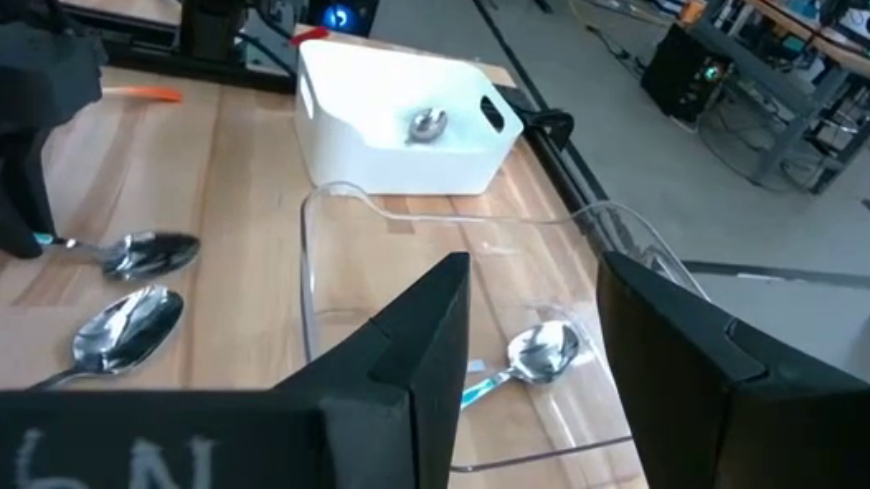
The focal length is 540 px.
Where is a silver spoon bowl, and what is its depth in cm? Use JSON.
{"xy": [122, 334], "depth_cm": 28.7}
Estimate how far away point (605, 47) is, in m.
4.33
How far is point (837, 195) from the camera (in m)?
3.47
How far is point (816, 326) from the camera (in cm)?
218.4
